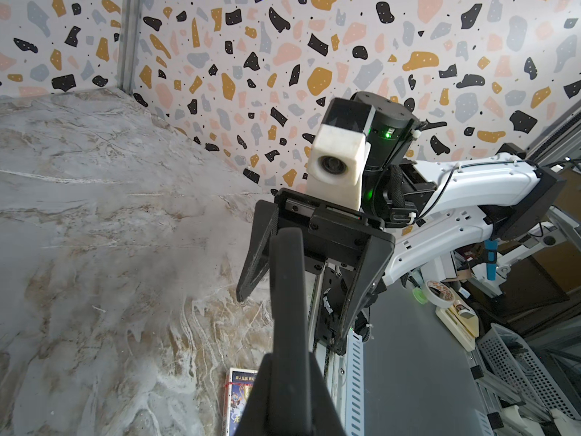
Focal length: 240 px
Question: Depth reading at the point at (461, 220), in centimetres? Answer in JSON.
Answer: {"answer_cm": 41.2}

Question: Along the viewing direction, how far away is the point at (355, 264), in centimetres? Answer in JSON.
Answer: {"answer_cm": 23.4}

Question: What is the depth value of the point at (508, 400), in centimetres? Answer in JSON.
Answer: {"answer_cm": 65.2}

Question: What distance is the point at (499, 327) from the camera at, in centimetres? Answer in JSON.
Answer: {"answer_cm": 101.7}

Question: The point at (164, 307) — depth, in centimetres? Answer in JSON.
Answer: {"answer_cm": 36.5}

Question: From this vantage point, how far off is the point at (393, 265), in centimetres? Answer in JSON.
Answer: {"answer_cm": 44.1}

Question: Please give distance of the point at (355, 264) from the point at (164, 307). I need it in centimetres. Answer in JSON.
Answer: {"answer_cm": 29.9}

